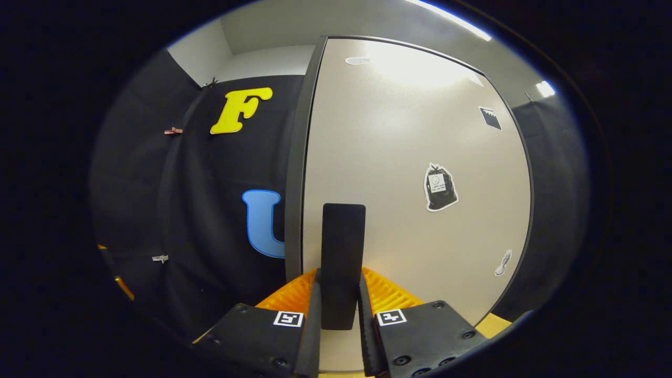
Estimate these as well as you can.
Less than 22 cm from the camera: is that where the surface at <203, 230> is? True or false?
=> false
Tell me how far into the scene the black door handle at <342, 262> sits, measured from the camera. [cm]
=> 10 cm
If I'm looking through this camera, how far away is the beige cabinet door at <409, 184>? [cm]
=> 15 cm
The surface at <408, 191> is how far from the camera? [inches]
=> 6 in
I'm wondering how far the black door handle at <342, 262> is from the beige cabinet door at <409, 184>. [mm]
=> 99 mm
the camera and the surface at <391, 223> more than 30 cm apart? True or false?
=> false
